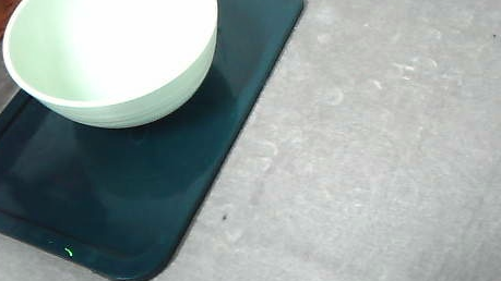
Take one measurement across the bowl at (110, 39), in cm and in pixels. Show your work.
Physical span ~ 13.0 cm
Edge pixels: (3, 39), (215, 39)
Span in pixels = 215 - 3 = 212 px
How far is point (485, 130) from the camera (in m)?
0.325
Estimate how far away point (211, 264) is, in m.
0.293
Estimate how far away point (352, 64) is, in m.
0.358
